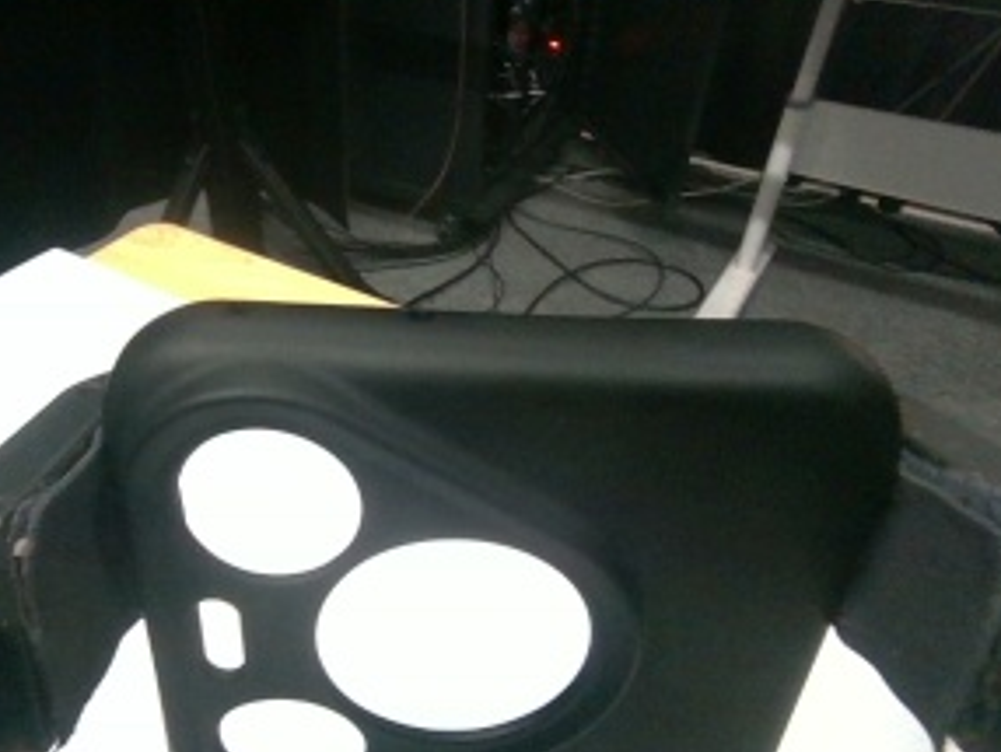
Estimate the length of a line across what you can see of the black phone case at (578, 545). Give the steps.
Real size ≈ 7.5 cm
Endpoints: (131, 545), (862, 545)
Size in the image = 862 − 131 = 731 px
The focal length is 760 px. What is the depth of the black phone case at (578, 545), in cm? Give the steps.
Depth = focal length × real size / size in the image = 760 × 7.5 / 731 = 7.8 cm
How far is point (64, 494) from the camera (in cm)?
7.2
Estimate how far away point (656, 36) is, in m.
1.598
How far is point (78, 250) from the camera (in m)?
1.427
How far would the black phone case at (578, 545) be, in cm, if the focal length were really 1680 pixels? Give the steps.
Depth = focal length × real size / size in the image = 1680 × 7.5 / 731 = 17.2 cm
